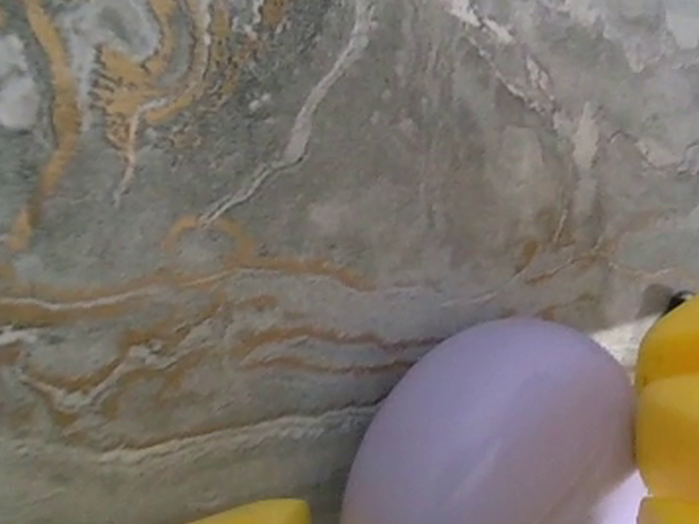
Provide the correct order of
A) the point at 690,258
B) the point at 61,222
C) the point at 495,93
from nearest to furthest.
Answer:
the point at 61,222 < the point at 495,93 < the point at 690,258

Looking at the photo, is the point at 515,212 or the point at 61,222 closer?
the point at 61,222

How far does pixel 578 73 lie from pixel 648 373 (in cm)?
4.5

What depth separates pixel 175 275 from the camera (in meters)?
0.082

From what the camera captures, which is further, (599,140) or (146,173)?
(599,140)

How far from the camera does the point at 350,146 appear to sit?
9.0 cm

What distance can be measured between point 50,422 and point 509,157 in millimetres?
64

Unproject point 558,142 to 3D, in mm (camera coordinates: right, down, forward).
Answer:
(31, -18, 110)

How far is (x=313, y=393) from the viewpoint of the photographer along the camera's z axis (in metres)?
0.094

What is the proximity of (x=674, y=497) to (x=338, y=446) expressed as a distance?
0.141 feet

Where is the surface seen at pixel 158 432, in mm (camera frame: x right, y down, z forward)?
(-20, 18, 84)

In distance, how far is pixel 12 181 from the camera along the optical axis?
0.072 metres

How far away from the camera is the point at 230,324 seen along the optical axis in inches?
3.41

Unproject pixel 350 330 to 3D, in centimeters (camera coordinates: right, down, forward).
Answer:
(0.0, 0.8, 9.6)

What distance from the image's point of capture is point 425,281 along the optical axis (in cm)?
10.1

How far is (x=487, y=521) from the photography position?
84 millimetres

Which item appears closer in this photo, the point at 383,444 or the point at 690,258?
the point at 383,444

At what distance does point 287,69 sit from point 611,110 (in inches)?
2.21

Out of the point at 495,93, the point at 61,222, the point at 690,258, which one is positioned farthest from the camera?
the point at 690,258

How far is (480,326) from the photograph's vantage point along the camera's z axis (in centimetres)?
9.9

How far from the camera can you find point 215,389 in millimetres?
87

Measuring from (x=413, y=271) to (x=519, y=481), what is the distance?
2.9 centimetres
